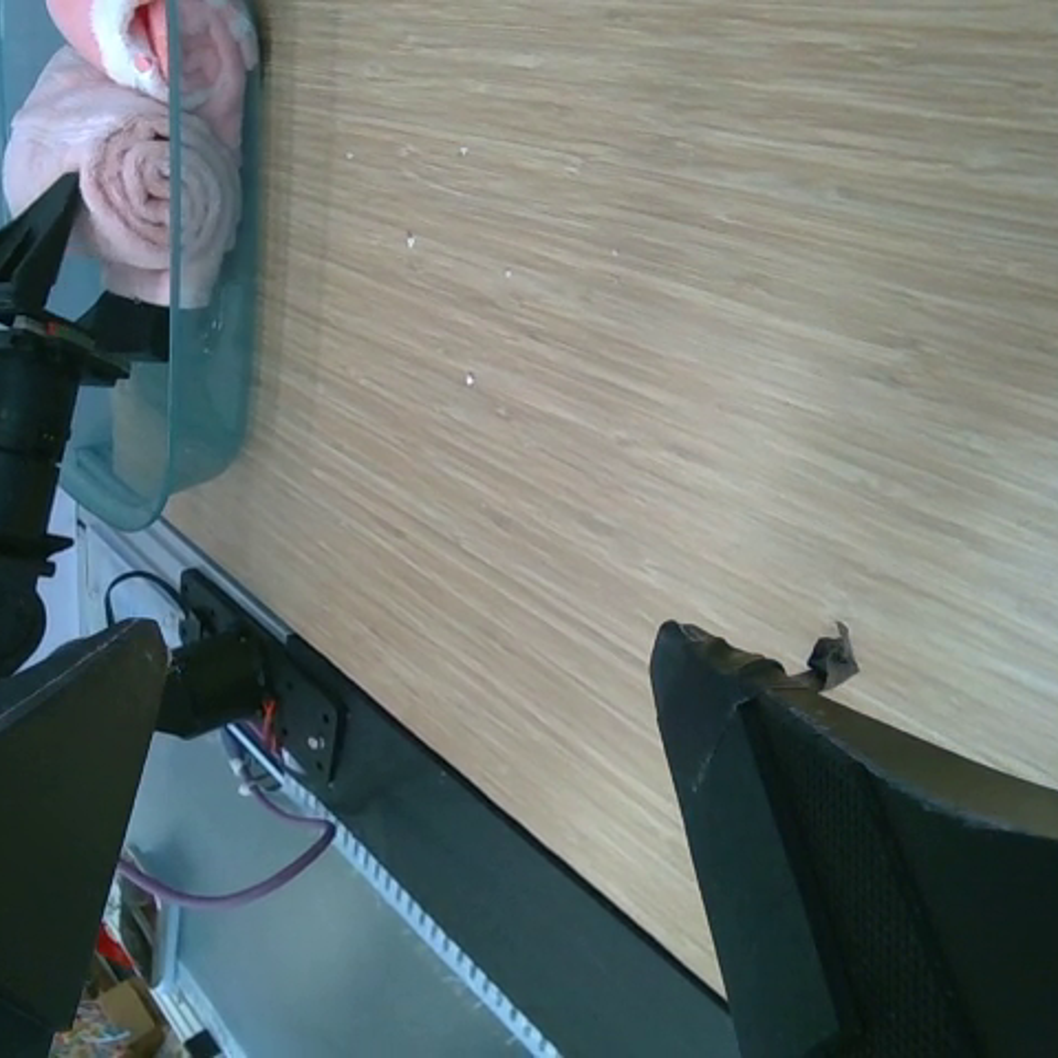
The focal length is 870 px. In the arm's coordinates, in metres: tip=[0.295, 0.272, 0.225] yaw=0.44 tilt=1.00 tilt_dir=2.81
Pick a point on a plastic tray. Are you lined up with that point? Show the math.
Plastic tray: pixel (188, 417)
Where the gripper would land, going straight down: (879, 481)
Offset right in the image: about -0.365 m
Offset up in the image: about -0.008 m, after correcting for the viewing angle (in raw pixels, the point is above the landing spot)
Image right, in the arm's axes = (cos(yaw), sin(yaw)) = (cos(0.44), sin(0.44)) = (0.905, 0.426)
Image up, in the arm's axes = (-sin(yaw), cos(yaw)) = (-0.426, 0.905)
Move = offset right * image right + offset up * image up = -0.365 * (0.905, 0.426) + (-0.008) * (-0.426, 0.905) = (-0.327, -0.163) m
New position = tip + move = (0.295, 0.272) + (-0.327, -0.163) = (-0.032, 0.109) m
Length of the move = sqrt((-0.327)^2 + (-0.163)^2) = 0.365 m
Lined up (within 0.02 m)? 0.365 >= 0.02, so no
